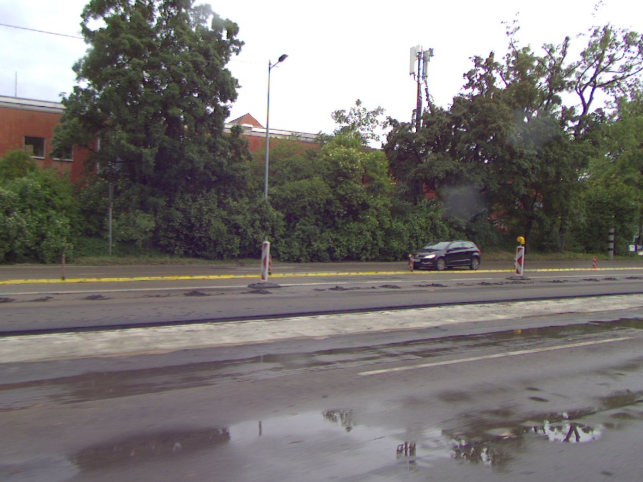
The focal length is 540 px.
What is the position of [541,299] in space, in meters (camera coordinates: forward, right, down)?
(14.70, 5.58, 1.45)

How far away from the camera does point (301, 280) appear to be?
1598 centimetres

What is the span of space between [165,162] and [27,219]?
6800 millimetres

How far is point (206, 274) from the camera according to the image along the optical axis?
1735 centimetres

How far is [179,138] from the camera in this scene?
26746 mm

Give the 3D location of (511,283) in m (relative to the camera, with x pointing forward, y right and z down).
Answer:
(18.00, 5.95, 1.30)

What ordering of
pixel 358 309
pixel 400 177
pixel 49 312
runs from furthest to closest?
pixel 400 177 > pixel 358 309 > pixel 49 312

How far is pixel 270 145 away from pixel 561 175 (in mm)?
19713

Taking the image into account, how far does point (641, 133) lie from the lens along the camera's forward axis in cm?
4726

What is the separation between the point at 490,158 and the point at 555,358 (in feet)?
120

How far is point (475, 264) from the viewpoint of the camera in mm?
26097

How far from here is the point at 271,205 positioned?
2754cm

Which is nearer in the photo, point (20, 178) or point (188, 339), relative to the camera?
point (188, 339)

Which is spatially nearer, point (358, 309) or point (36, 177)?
point (358, 309)

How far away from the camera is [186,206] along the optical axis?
961 inches

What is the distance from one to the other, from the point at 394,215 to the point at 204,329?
2453 cm

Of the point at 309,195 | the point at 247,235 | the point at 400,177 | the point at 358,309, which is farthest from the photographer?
the point at 400,177

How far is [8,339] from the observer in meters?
7.04

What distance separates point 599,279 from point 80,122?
23525 millimetres

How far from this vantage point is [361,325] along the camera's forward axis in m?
9.76

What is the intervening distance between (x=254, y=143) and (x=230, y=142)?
7.74 metres

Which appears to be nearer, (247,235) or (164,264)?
(164,264)

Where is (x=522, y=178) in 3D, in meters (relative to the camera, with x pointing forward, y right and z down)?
(40.69, 14.12, -4.30)
